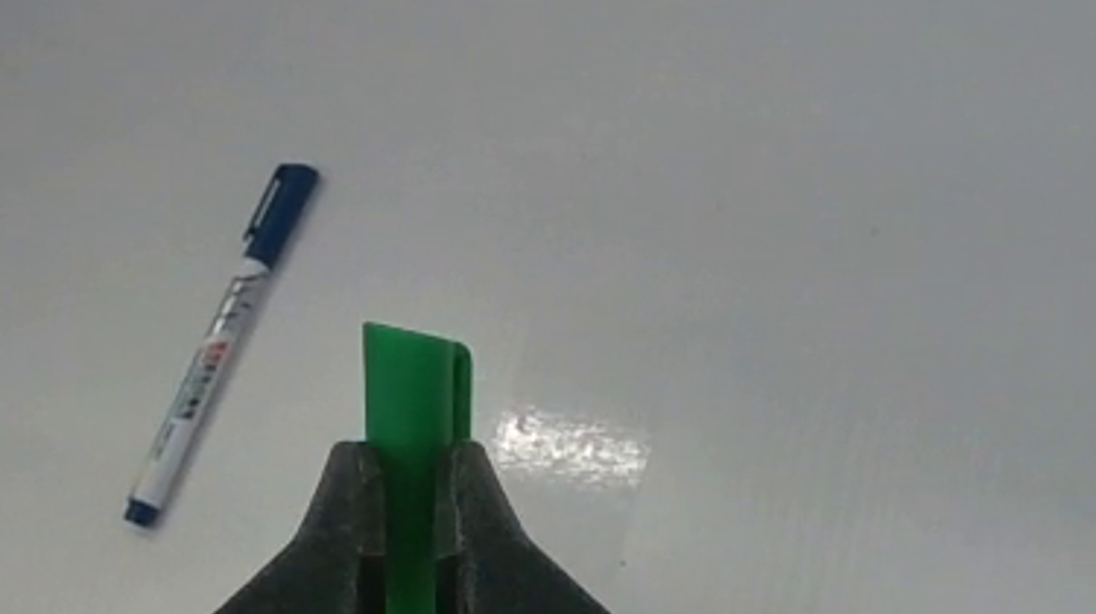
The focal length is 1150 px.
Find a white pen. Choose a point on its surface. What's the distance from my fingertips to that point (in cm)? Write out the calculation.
Where the fingertips would meet: pixel (414, 468), depth ≈ 15.0 cm
White pen: pixel (276, 214), depth ≈ 41.1 cm
Forward = object depth - fingertip depth = 41.1 - 15.0 = 26.1 cm
Right of the fingertips ≈ -5.1 cm
Down from the fingertips ≈ -6.3 cm
Straight-line distance = √(forward² + right² + down²) = √(26.1² + (-5.1)² + (-6.3)²) = 27.3 cm
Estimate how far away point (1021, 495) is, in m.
0.29
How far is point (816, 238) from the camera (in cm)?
34.2
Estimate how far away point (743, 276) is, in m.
0.34
